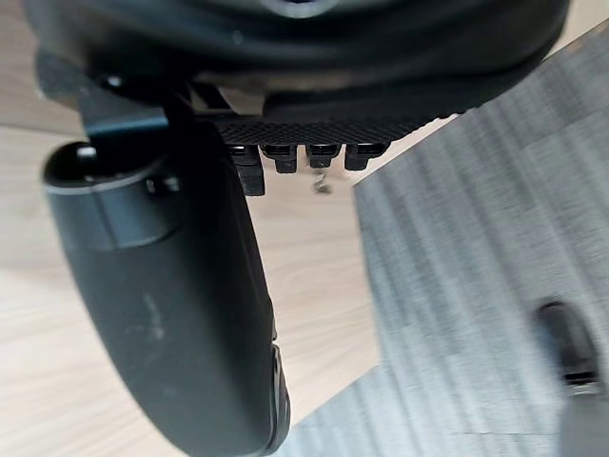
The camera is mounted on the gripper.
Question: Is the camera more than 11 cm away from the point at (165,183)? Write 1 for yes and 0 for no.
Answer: 0

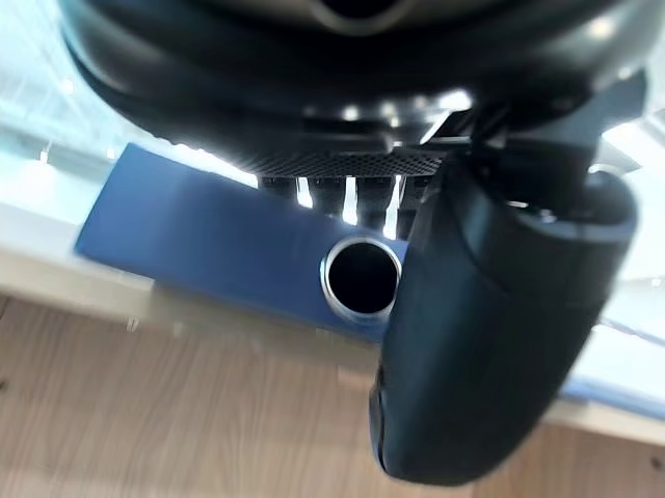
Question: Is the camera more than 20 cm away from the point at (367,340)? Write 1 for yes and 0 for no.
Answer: 0

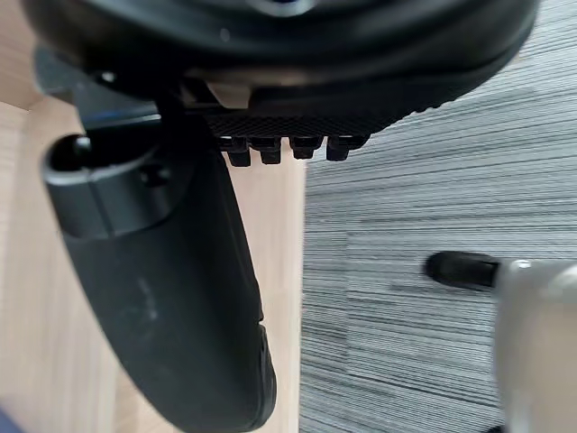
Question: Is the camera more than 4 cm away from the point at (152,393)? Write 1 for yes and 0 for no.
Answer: 1

